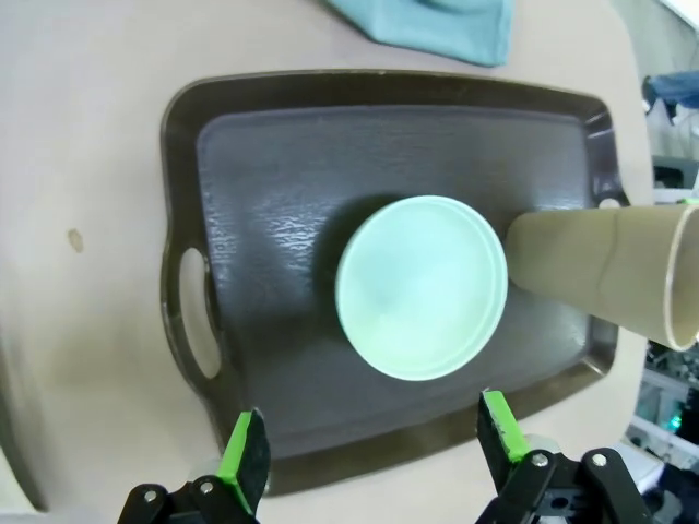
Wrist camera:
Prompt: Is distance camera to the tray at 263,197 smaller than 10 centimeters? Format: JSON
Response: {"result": false}

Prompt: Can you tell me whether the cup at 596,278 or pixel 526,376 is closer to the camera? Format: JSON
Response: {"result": "cup at 596,278"}

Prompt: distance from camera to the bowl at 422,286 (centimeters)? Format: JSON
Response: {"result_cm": 27.3}

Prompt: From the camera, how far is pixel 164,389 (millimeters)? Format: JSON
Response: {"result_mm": 240}

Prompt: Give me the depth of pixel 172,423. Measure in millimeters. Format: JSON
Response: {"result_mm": 245}

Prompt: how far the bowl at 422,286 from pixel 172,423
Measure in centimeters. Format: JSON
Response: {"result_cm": 20.0}

